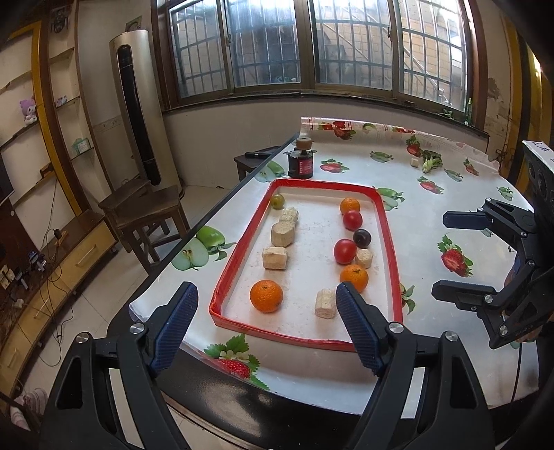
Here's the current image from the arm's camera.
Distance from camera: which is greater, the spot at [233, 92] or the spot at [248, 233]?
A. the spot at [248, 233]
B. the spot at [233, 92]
B
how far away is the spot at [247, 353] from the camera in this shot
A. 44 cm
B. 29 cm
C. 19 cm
C
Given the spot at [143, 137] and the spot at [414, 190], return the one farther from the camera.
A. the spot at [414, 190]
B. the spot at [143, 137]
B
